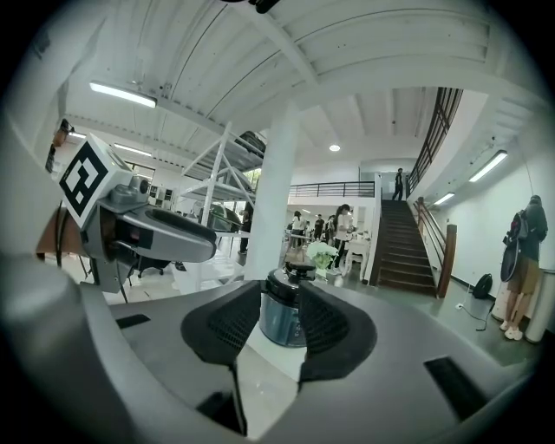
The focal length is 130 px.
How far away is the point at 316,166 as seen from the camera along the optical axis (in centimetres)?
766.8

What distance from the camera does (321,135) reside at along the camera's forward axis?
6.34m

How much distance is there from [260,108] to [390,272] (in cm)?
381.4

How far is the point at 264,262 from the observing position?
1.19 m

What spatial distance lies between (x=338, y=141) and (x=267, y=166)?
7.36m

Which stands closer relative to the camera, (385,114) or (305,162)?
(385,114)

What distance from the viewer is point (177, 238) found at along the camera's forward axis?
10.0cm

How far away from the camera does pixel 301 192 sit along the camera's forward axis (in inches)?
313.08

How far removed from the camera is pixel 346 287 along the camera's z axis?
6.661 feet

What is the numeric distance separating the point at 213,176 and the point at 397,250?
12.816ft

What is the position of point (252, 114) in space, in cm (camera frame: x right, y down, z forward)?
(-43.2, -167.3, 180.7)

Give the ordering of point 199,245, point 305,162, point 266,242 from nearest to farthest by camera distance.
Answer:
point 199,245 < point 266,242 < point 305,162

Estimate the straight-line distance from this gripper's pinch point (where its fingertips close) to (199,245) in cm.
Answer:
7.5

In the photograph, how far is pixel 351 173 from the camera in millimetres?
6475

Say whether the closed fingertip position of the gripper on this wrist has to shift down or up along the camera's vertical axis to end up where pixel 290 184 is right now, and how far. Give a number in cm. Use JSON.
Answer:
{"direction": "up", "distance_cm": 39.9}

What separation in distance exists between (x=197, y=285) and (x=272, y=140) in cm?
155.7

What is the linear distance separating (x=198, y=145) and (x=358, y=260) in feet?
16.21

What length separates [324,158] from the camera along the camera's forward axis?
714.1 cm

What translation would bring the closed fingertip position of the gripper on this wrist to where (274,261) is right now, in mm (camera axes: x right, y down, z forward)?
(-41, 388, 1166)

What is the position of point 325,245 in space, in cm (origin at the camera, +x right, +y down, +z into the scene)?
(24.3, 15.0, 65.9)

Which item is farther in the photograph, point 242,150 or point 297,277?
point 242,150

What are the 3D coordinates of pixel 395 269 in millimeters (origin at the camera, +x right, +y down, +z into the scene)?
(2406, 1082, 2105)

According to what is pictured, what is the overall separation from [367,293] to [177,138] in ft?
17.31

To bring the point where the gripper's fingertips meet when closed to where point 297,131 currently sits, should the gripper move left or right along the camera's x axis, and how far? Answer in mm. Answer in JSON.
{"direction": "right", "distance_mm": 227}

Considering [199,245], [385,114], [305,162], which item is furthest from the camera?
[305,162]

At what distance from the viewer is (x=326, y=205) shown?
22.405ft

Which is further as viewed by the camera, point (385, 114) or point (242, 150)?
point (385, 114)
